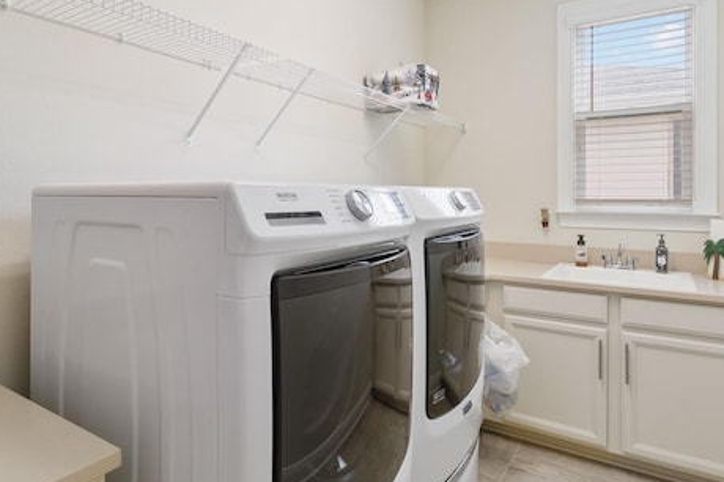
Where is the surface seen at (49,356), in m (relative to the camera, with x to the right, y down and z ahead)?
(-0.72, 0.27, 1.11)

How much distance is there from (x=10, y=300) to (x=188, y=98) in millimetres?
851

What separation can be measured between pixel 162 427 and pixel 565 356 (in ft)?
6.86

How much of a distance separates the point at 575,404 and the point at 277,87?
6.56 ft

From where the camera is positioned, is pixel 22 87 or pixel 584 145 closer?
pixel 22 87

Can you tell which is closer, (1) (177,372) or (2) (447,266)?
(1) (177,372)

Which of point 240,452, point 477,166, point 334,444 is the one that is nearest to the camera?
point 240,452

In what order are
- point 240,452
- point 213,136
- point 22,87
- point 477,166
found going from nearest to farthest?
point 240,452 → point 22,87 → point 213,136 → point 477,166

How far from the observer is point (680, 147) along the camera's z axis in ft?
9.15

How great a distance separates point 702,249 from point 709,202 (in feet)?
0.80

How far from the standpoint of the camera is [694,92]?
273 cm

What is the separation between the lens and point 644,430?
2.32 m

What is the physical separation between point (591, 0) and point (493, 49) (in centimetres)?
58

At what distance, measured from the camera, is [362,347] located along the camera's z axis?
104 cm

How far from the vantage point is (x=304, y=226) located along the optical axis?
86 centimetres

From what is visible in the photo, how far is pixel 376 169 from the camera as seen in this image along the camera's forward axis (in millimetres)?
2883

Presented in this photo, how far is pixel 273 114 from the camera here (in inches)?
81.9

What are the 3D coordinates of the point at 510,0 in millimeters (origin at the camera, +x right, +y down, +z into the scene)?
(918, -1496, 3149)

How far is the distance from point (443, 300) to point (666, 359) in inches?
53.9

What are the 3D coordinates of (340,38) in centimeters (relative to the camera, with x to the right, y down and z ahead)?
(-11, -102, 250)

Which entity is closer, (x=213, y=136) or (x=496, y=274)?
(x=213, y=136)

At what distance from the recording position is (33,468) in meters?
0.74

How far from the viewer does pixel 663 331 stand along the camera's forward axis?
7.49ft
